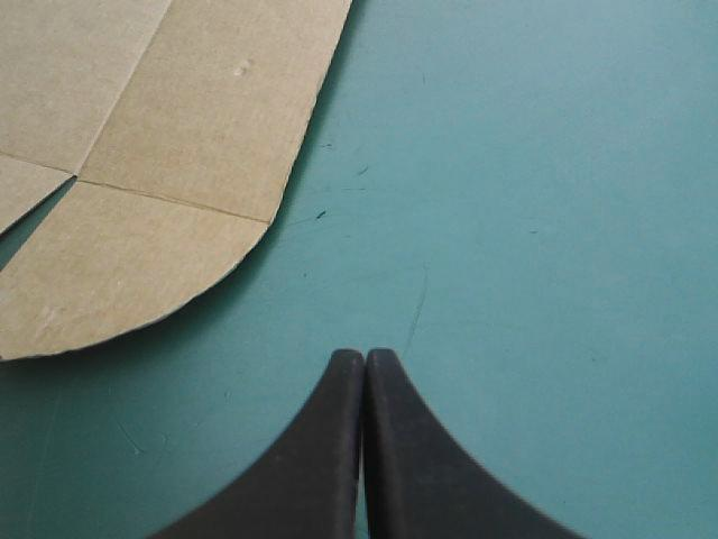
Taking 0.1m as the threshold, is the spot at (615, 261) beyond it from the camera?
yes

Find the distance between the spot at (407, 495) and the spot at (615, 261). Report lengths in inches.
Approximately 8in.

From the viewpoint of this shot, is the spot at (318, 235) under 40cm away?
yes

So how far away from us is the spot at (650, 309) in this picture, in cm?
22cm from the camera.

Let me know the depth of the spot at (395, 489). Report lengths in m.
It's about 0.07m away.

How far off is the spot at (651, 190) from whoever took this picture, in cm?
The camera is 26cm from the spot at (651, 190).

